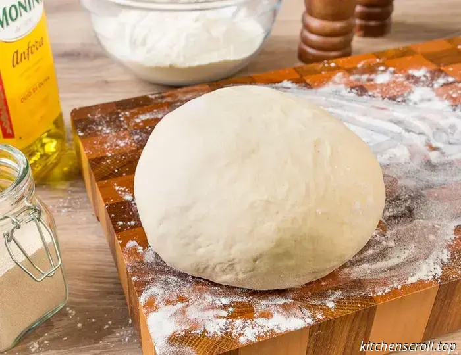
[request] Would you say the ball of dough or the white flour in bowl seen at <180, 43> is farther from the camera?
[reply] white flour in bowl
[request] To pick up the ball of dough, how wide is it across? Give it in cm.
[reply] 19.5
[request] how far the white flour in bowl seen at <180, 43> from the ball of dough seen at <257, 189>
Give it in cm.
[reply] 29.3
[request] Before I go further, how long is the white flour in bowl seen at <180, 43>? Give it in cm.
[reply] 17.4
